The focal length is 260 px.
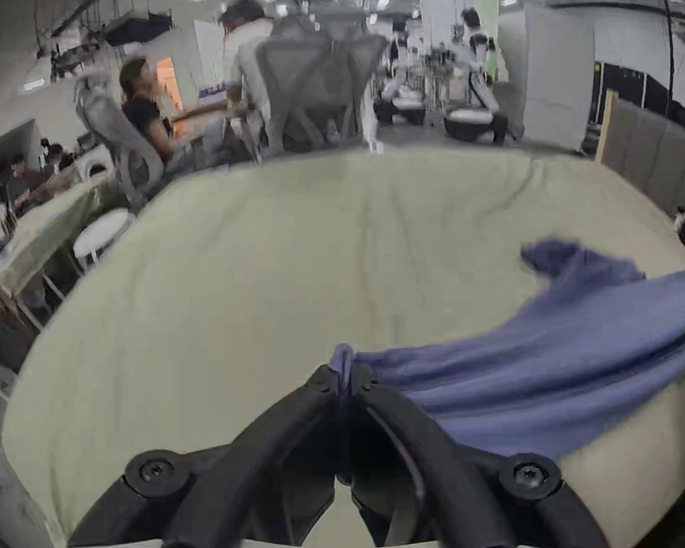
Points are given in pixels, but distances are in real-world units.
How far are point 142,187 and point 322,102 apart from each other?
0.92 meters

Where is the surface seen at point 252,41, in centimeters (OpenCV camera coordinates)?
(-29.3, -74.4, 58.3)

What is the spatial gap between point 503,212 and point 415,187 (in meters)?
0.22

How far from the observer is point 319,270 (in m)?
0.41

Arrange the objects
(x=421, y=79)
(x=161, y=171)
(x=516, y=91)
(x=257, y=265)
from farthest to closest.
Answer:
1. (x=421, y=79)
2. (x=516, y=91)
3. (x=161, y=171)
4. (x=257, y=265)

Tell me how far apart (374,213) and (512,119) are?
3241 millimetres

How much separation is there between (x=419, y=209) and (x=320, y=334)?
0.35 metres

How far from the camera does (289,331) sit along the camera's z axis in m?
0.33

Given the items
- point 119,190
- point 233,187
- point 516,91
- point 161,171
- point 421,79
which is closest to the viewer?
point 233,187

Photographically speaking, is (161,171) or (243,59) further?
(161,171)

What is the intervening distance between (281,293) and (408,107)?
343.3 cm

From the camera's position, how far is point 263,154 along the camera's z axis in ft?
3.38

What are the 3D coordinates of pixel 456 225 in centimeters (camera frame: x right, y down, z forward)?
(22.2, -9.1, 47.0)

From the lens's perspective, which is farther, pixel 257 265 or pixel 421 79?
pixel 421 79

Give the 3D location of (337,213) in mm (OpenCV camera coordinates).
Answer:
(-10, -129, 543)

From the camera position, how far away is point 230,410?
253 mm

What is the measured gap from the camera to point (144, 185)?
958 millimetres

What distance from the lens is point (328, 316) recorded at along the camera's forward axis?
0.34m

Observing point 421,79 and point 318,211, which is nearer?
point 318,211

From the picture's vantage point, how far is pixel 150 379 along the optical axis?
280mm

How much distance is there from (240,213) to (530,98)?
320.8 cm

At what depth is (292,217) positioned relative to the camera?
1.798 feet

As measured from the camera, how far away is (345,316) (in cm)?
34.2
